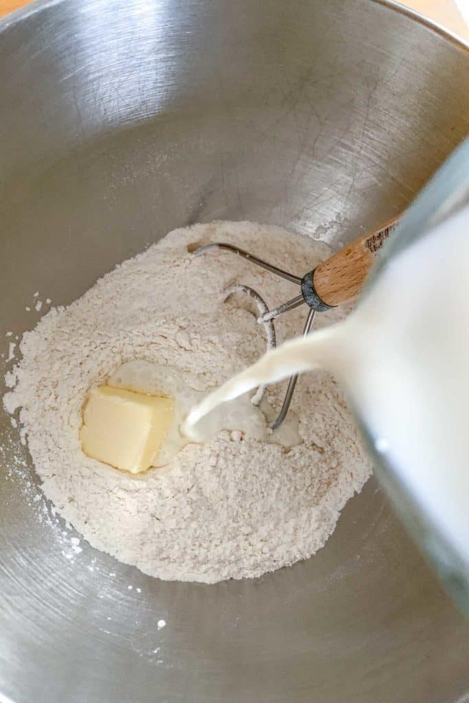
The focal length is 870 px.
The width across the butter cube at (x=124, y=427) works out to 0.041 m.
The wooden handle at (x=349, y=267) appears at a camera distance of 0.380 m.
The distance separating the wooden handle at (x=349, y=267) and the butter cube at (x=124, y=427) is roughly 0.137 m.
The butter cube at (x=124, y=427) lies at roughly 0.429 m from the camera.
